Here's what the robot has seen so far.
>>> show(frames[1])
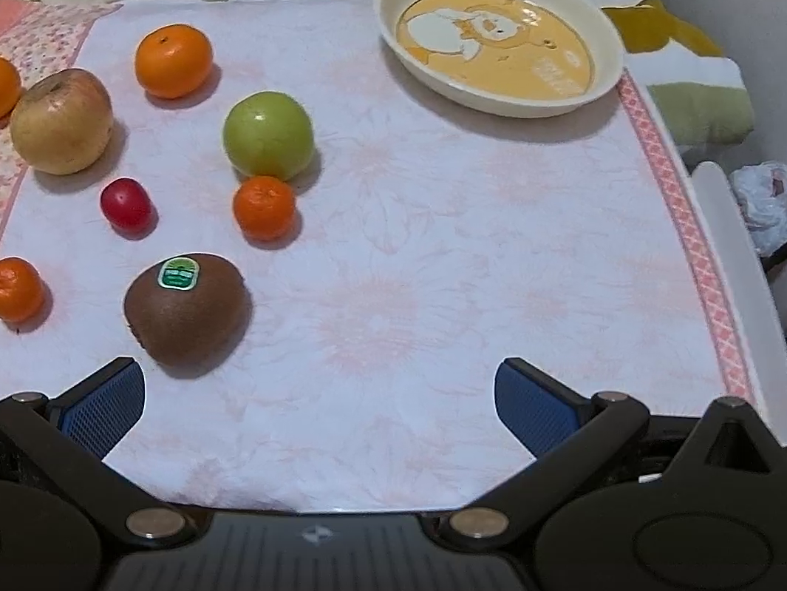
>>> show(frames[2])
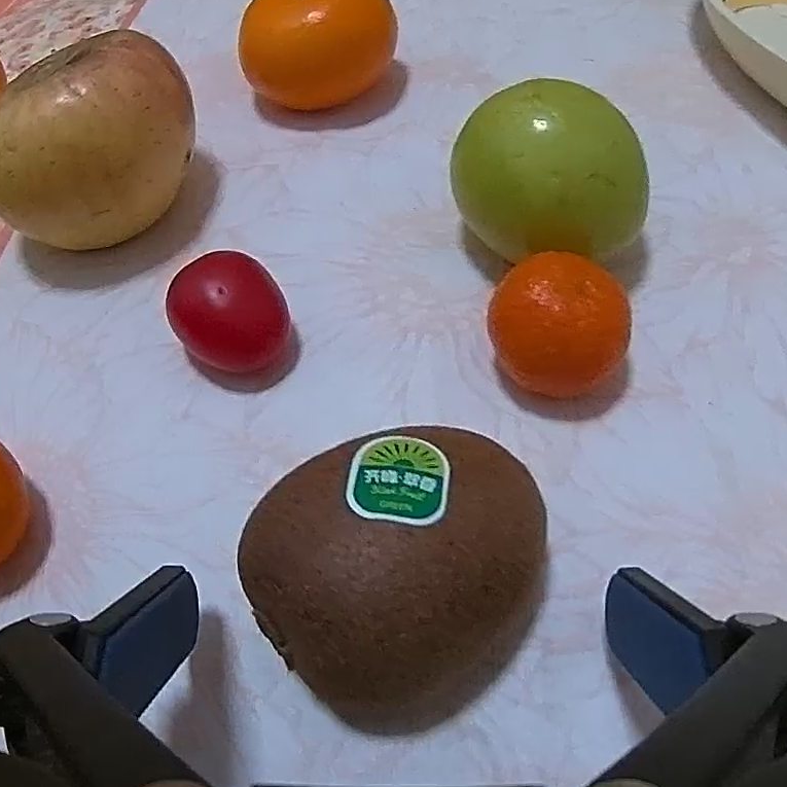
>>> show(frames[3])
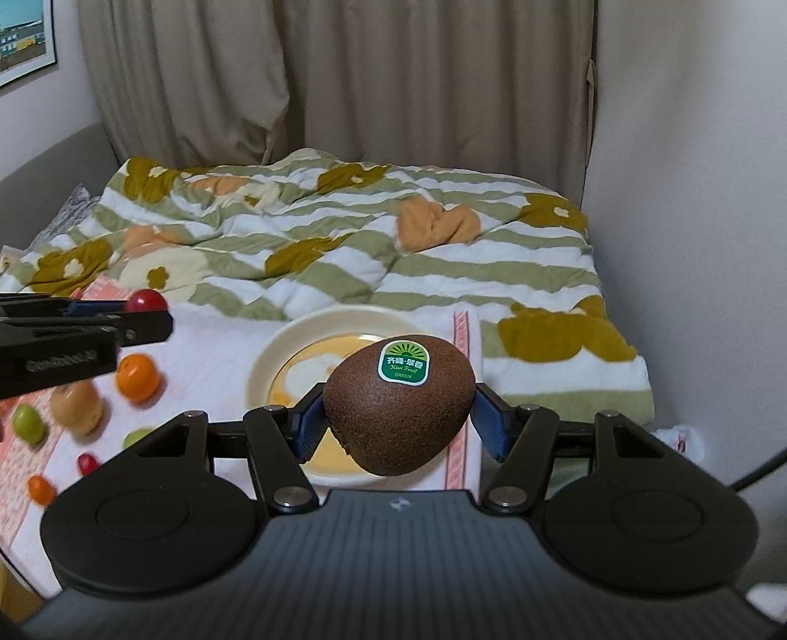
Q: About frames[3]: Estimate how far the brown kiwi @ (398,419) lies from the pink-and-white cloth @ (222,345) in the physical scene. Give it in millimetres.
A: 362 millimetres
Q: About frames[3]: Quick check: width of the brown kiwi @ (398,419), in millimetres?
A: 55 millimetres
